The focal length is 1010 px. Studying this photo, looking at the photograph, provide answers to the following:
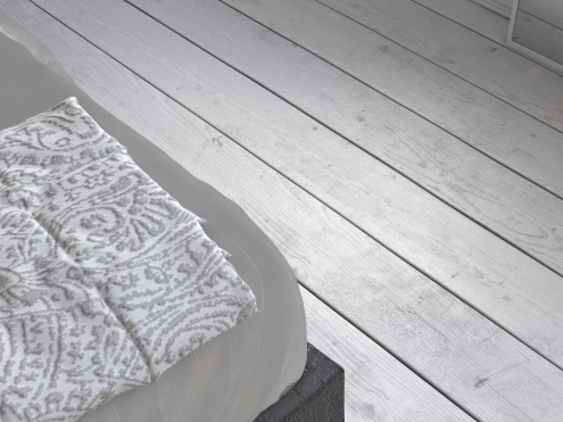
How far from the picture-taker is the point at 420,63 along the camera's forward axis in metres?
2.31

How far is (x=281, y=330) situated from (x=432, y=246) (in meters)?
0.76

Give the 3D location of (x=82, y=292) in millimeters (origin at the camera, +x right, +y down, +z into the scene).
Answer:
(-197, 80, 1026)

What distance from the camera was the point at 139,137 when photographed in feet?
4.32

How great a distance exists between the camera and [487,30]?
2406mm

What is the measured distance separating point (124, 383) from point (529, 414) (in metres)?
0.82

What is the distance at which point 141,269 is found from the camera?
105 centimetres

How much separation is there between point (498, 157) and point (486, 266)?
1.03 feet

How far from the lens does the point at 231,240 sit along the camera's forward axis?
116cm

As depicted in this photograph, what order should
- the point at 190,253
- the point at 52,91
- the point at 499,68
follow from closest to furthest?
the point at 190,253 → the point at 52,91 → the point at 499,68

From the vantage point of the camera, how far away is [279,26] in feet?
8.00

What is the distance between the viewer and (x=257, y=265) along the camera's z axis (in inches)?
44.8

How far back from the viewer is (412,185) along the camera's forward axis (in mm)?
1999

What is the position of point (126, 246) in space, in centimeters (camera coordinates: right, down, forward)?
(-16, 4, 107)

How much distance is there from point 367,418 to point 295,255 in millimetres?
374

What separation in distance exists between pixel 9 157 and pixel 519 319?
954 mm

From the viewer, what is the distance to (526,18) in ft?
7.48

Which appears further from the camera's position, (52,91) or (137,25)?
(137,25)

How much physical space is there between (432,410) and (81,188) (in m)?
0.75

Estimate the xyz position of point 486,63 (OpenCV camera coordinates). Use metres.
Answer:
(0.48, -0.34, 2.30)

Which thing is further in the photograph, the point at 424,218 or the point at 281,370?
the point at 424,218

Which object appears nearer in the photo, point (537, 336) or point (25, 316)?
point (25, 316)

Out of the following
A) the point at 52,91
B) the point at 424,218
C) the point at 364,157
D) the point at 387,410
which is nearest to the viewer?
the point at 52,91
